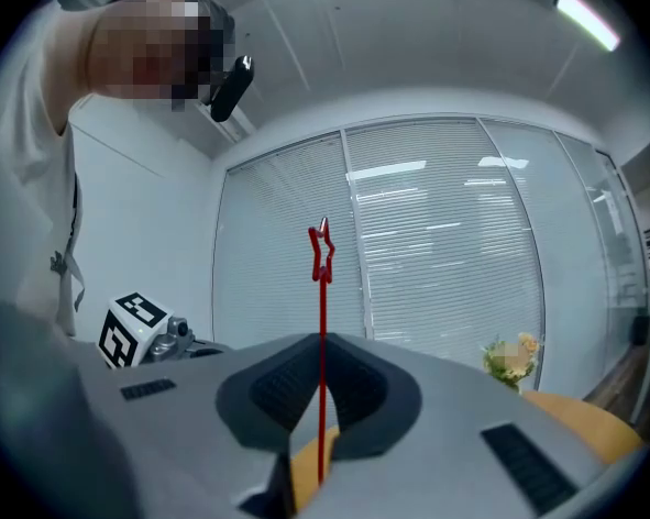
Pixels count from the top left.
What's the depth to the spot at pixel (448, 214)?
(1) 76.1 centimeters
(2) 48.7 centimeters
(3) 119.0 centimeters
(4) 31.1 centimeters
(1)
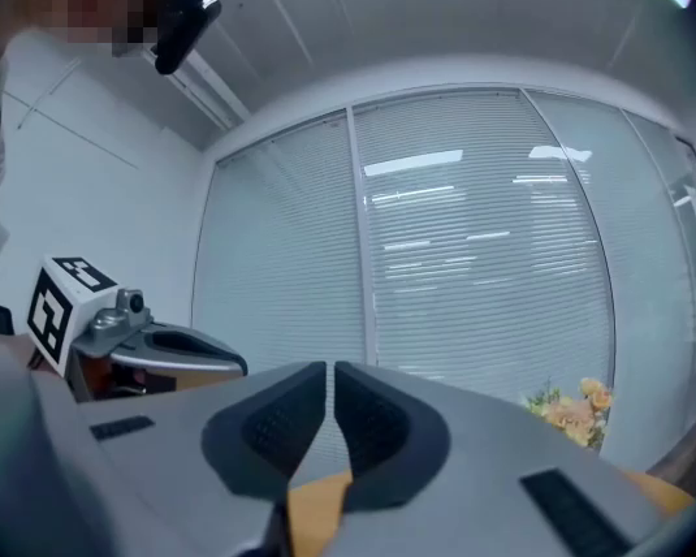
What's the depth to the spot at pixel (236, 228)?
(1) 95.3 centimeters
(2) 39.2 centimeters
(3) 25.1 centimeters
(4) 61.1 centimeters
(1)
